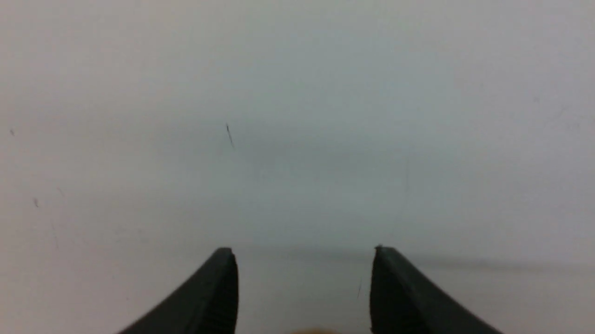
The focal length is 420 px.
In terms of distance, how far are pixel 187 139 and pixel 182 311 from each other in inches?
5.66

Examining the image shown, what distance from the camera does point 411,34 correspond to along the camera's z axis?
201 millimetres

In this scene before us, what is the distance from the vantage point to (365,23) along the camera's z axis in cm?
19.9

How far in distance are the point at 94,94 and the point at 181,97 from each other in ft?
0.13

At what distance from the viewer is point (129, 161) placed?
21.3cm

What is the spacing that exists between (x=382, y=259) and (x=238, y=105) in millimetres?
126

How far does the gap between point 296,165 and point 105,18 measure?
113 mm

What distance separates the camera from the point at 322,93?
211 millimetres

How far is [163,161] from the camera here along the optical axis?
0.708 feet

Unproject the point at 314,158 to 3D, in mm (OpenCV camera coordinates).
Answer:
(8, -7, 223)

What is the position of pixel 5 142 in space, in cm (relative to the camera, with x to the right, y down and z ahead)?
(-13.7, -1.4, 19.7)

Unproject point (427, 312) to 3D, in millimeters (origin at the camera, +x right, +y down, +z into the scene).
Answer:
(25, 27, 81)

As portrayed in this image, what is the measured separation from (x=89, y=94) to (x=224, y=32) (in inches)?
2.73

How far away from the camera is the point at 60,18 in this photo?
18.5 cm

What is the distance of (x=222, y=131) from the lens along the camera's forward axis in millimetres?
214

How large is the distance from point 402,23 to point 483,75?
54mm

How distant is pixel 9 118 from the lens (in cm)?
19.5

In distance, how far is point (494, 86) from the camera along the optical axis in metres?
0.22
